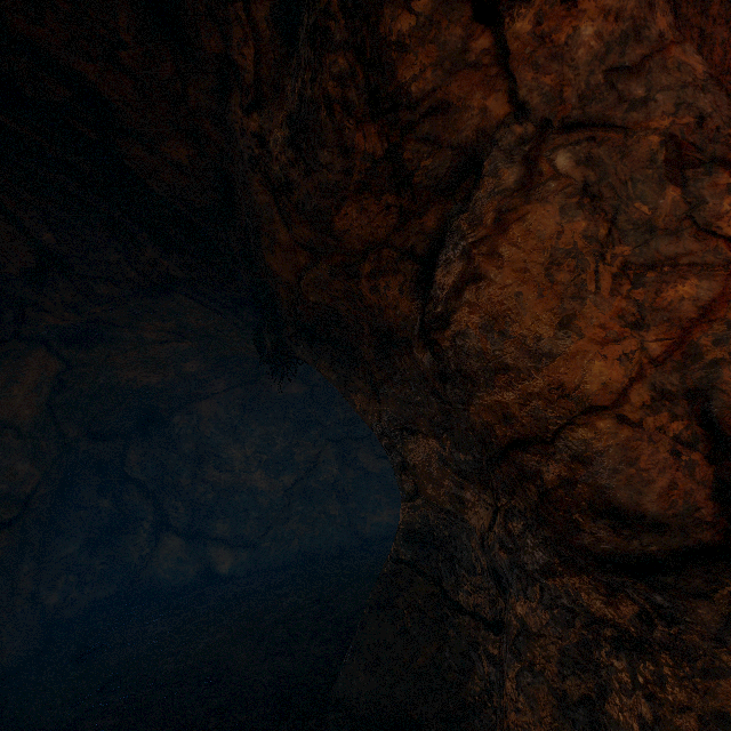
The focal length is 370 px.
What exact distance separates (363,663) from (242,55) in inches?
181

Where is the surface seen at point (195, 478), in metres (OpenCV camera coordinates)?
(-3.90, 2.59, 8.41)

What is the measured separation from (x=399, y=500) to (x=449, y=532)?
600cm

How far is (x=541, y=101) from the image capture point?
5.06ft

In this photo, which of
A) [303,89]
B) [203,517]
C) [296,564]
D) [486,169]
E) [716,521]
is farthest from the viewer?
[203,517]

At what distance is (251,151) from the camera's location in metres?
2.47

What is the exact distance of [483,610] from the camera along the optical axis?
2762 millimetres

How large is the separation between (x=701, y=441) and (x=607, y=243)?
33.5 inches

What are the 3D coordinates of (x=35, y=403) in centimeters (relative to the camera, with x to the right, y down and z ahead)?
(-508, 59, 563)

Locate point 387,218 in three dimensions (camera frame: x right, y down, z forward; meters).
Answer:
(0.12, -0.82, 2.04)

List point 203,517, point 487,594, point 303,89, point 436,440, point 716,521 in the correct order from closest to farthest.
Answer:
point 716,521
point 303,89
point 487,594
point 436,440
point 203,517

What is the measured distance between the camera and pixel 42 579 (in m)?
6.74

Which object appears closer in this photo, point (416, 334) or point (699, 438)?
point (699, 438)

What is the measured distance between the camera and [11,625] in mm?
5508

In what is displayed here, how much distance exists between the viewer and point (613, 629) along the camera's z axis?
1.66 metres

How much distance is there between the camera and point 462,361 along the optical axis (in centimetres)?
186

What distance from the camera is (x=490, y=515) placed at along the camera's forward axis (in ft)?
8.82

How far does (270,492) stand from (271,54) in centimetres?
851

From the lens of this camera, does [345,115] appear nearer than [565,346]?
No

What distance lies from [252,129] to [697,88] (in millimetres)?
2302

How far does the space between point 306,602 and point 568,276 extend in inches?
233

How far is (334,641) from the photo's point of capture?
159 inches

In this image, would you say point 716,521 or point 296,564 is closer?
point 716,521
